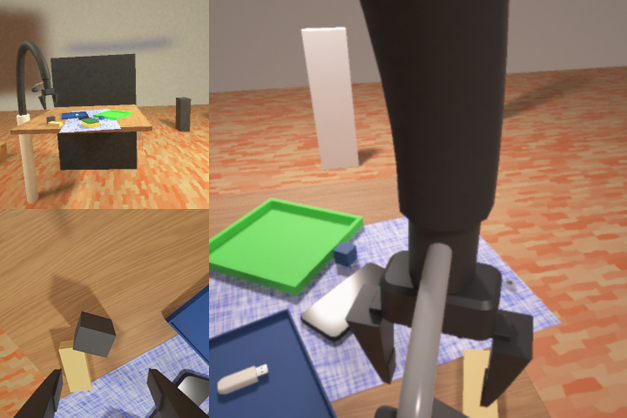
[request] How far do you reckon the phone @ (193, 389) is from the block @ (94, 335) in cm? Reply in plain English.
[reply] The block @ (94, 335) lies at a distance from the phone @ (193, 389) of about 22.2 cm.
[request] Would you say the point at (43, 346) lies more than 30 cm from where the camera is? (yes/no)
[reply] no
[request] Where along the depth axis is the phone @ (193, 389), counting from the camera in cm? Reply in plain English.
[reply] The estimated depth of the phone @ (193, 389) from the camera is 29.0 cm.
